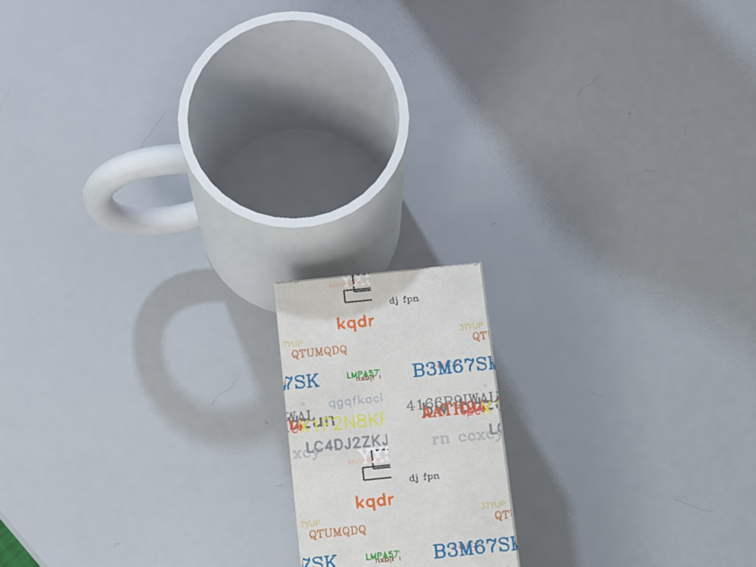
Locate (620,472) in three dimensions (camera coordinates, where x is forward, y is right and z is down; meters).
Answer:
(0.724, 0.087, 0.067)

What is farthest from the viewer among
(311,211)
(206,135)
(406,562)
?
(311,211)

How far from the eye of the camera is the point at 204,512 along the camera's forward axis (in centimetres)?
71.7

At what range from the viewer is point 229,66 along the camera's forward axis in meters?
0.676

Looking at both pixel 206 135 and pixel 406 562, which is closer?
pixel 406 562

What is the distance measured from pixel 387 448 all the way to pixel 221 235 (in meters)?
0.094

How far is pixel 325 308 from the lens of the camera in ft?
2.161

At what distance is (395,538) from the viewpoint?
2.093ft

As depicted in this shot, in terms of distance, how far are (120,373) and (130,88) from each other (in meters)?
0.111

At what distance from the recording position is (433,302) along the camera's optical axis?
66.0 centimetres

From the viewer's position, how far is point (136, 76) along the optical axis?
2.506ft

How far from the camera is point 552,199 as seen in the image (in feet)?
2.469

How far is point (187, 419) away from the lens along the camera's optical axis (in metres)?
0.727

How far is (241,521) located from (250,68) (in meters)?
0.160

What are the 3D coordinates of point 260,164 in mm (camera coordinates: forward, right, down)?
(750, -43, -44)

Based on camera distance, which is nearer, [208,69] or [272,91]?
[208,69]

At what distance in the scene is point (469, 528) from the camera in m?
0.639

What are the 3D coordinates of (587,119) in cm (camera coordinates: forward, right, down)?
(76.2, 7.9, -6.2)

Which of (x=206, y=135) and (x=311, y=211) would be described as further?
(x=311, y=211)

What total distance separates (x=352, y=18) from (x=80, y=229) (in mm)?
131

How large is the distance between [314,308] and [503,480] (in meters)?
0.083

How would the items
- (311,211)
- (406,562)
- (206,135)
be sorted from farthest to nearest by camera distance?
(311,211), (206,135), (406,562)

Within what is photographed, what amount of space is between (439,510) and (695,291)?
0.157 m
